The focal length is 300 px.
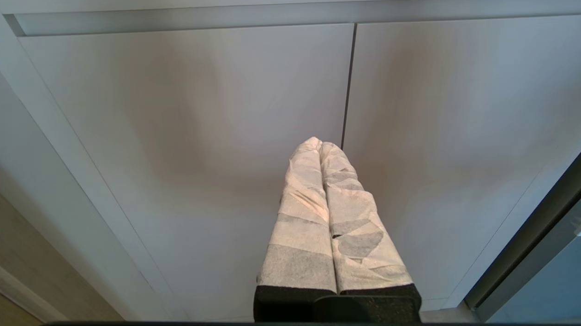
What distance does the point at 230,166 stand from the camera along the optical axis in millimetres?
587

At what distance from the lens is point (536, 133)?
1.981ft

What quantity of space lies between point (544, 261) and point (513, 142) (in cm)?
43.6

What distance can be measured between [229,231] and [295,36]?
477mm

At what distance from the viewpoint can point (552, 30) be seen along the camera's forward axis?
46.6 centimetres

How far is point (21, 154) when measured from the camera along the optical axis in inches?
18.29

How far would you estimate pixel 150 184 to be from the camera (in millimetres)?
598

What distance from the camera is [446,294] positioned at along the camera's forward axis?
43.38 inches

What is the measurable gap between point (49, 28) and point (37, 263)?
0.365 metres

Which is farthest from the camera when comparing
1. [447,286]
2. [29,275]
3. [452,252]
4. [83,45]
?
[447,286]

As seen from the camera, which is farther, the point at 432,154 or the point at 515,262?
the point at 515,262

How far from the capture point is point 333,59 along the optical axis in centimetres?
46.1

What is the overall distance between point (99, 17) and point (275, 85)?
24.8cm

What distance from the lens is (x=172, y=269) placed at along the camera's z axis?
82.5cm

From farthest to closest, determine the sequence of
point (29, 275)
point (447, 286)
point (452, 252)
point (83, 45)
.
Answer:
point (447, 286) > point (452, 252) > point (29, 275) > point (83, 45)

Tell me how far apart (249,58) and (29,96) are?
330mm

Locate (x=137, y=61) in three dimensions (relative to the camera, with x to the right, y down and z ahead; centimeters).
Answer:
(-21.8, -14.4, 43.6)

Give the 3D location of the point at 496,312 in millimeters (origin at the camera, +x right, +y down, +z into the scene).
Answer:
(711, 518, 1039)

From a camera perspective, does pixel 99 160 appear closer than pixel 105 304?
Yes

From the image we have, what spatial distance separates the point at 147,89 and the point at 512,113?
2.088 feet

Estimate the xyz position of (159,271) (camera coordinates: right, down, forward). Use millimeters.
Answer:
(-357, 296, 827)

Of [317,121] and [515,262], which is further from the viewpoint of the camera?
[515,262]

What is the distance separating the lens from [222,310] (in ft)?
3.400
